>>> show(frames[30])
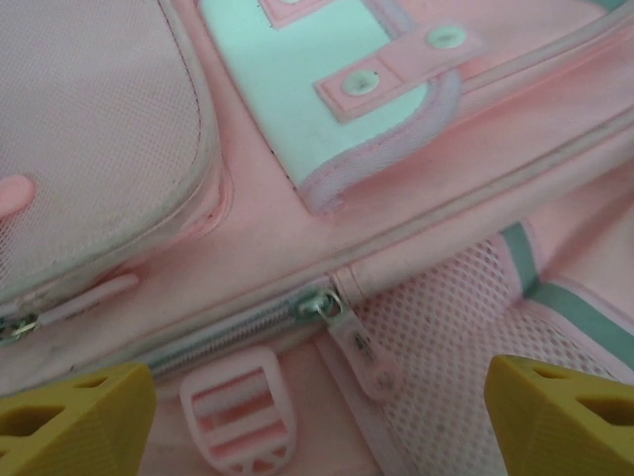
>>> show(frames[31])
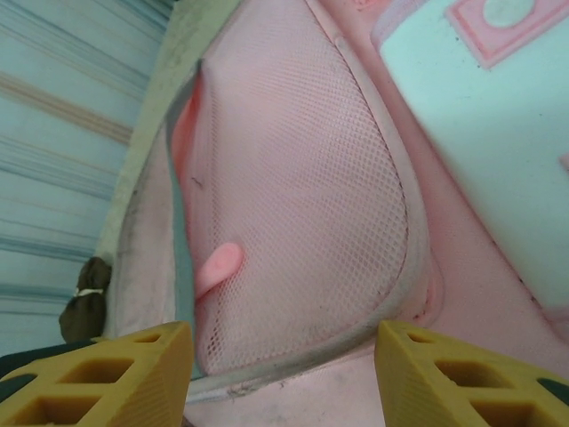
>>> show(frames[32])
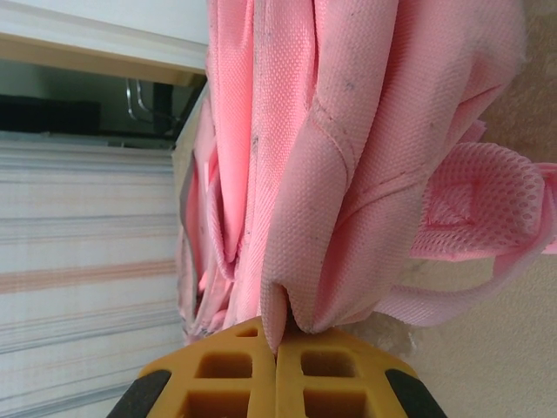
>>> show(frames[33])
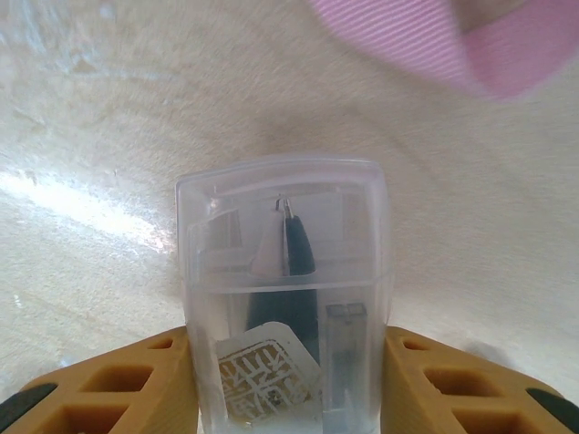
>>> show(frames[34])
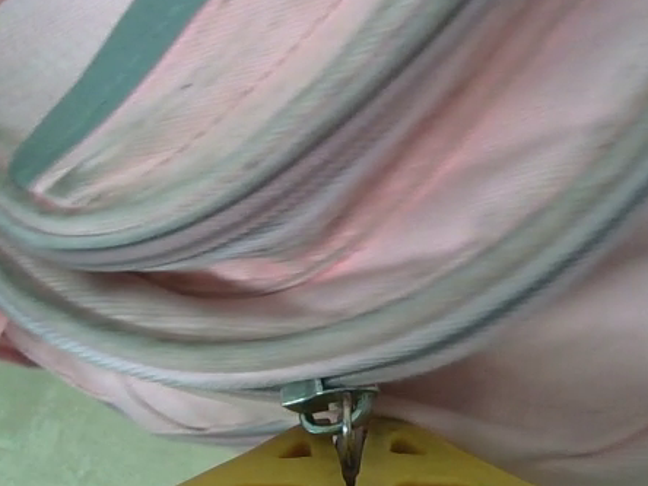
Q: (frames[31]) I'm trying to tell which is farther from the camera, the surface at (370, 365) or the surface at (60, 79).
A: the surface at (60, 79)
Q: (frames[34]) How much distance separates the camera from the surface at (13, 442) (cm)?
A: 27.5 cm
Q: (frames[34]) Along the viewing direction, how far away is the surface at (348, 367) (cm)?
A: 8.8 cm
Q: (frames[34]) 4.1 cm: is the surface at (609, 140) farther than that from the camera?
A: yes
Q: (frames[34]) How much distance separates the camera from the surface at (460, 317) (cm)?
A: 8.4 cm
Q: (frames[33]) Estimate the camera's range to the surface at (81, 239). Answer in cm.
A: 10.2 cm
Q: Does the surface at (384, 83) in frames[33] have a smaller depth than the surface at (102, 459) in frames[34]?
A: yes
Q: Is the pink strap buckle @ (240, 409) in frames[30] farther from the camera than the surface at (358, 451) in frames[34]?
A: yes
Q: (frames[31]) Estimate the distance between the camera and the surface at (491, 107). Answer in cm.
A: 10.3 cm
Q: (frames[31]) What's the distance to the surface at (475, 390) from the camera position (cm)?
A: 6.0 cm
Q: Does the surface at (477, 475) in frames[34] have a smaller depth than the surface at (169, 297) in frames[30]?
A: yes
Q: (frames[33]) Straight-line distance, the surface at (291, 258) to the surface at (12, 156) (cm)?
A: 7.9 cm
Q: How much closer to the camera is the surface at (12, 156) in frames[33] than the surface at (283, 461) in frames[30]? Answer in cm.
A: 2.5 cm
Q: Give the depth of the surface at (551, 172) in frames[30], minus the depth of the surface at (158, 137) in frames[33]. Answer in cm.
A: 3.6 cm
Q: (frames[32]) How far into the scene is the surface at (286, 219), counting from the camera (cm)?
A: 6.5 cm
